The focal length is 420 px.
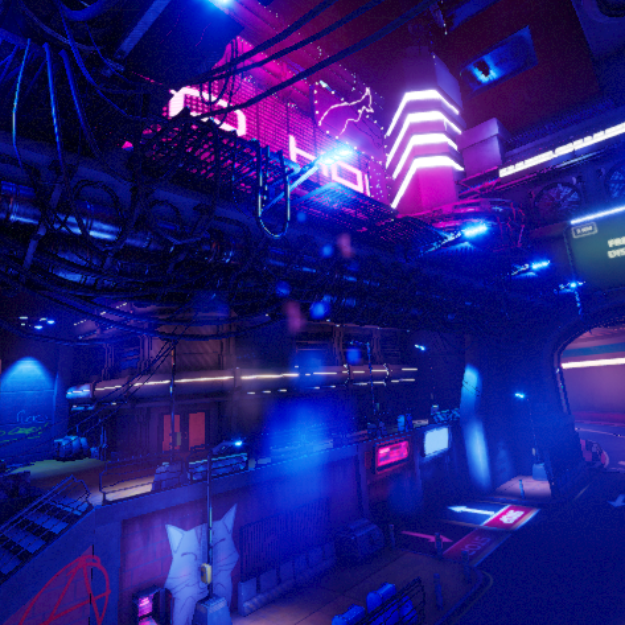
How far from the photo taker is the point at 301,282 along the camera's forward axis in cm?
1487

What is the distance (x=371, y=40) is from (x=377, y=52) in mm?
61722

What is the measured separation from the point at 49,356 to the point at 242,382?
1565cm

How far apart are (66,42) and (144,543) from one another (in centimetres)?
1435

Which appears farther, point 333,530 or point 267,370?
point 267,370

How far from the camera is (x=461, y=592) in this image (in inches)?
646

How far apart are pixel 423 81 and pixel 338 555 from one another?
137ft

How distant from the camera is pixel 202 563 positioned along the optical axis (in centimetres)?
1600

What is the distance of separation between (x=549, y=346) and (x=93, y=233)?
34.4 m

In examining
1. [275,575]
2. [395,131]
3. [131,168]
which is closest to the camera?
[131,168]

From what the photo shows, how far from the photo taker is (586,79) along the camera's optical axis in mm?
39125

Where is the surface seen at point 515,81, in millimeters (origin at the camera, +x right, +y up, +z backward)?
(22423, 25522, -43802)

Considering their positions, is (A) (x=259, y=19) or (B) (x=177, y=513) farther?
(A) (x=259, y=19)

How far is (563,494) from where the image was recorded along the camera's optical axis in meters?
27.2

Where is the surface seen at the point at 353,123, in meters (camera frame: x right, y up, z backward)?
(3.67, 16.85, -36.04)

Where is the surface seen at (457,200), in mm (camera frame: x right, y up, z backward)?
(13879, 10809, -39063)

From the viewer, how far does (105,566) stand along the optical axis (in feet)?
44.2

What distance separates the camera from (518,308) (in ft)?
88.8

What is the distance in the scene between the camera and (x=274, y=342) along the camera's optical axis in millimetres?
28254

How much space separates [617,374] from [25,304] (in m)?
67.5

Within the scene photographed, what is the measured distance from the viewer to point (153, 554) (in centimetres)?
1482

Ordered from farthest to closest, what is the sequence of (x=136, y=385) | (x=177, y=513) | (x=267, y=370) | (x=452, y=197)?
(x=452, y=197)
(x=267, y=370)
(x=136, y=385)
(x=177, y=513)

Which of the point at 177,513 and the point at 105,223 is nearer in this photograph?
the point at 105,223
